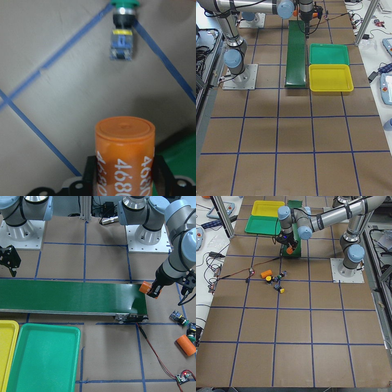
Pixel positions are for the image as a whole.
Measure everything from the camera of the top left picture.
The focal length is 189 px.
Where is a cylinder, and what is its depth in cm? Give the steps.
Location: (125, 155)
Opposite edges: (96, 156), (154, 156)
Span in the image = 154 − 96 = 58 px
Physical span ≈ 4.3 cm
Distance from the camera = focal length × physical span / span in the image = 189 × 4.3 / 58 = 14.0 cm
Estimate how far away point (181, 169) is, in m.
0.243
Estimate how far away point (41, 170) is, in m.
0.351
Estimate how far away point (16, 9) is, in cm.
28.2
